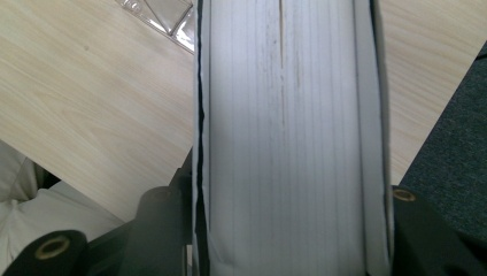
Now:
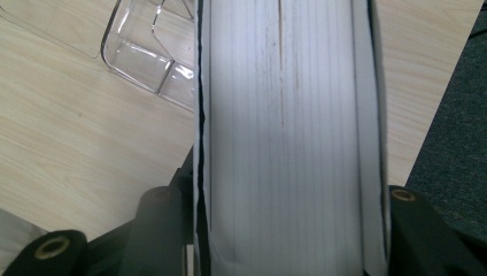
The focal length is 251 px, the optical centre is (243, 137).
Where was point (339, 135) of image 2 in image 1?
moved
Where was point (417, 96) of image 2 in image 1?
[435, 75]
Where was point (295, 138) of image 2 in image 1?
moved
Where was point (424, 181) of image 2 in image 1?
[418, 192]
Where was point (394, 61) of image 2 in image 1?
[417, 37]
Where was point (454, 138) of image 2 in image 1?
[454, 154]
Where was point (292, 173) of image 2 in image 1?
moved
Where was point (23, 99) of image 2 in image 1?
[29, 24]
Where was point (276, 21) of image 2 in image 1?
moved
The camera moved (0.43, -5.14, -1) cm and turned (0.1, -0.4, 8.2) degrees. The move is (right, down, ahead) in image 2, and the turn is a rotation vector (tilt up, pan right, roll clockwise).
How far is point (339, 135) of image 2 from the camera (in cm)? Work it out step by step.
In image 1: it moved, so can't triangulate
Estimated depth ≈ 6.4 cm
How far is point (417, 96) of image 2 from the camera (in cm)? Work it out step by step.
In image 1: (435, 75)
Lens distortion: small
With the camera's turn undone = (435, 75) rotated by (-0.1, 0.4, -8.2) degrees = (427, 48)
Shift in y = 48 - 96 = -48 px
Pixels from centre = 48 - 137 = -89 px
Depth = (focal length · move down - pixels from centre · move ahead) / shift = (251 · (-5.14) - (-89) · (-1)) / (-48) = (-1290.14 - 89) / (-48) = -1379.14 / (-48) = 28.7 cm
